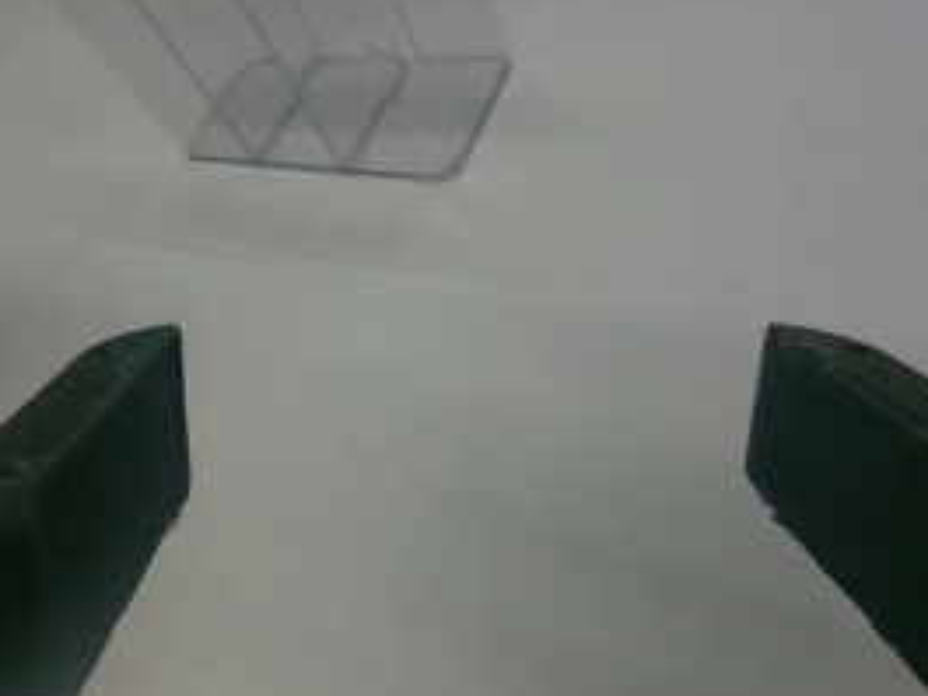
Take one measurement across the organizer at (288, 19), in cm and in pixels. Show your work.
True size: about 13.7 cm
Opposite edges: (89, 40), (499, 40)
Apparent size = 499 - 89 = 410 px
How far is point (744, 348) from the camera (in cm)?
18.0
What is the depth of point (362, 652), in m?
0.174
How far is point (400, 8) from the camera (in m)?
0.200
